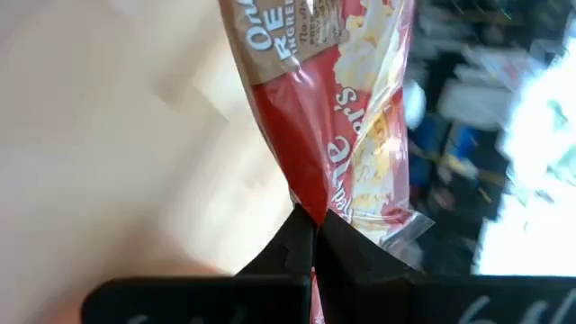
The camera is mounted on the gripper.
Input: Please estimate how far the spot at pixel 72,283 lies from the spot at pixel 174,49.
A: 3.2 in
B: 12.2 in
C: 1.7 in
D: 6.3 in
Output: D
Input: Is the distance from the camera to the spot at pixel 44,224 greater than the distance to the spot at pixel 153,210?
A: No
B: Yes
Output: A
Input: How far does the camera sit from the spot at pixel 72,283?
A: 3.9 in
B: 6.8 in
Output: B
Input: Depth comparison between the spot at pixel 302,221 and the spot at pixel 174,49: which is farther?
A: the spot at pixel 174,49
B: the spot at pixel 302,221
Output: A
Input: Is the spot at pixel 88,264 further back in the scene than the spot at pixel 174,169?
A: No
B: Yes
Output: A
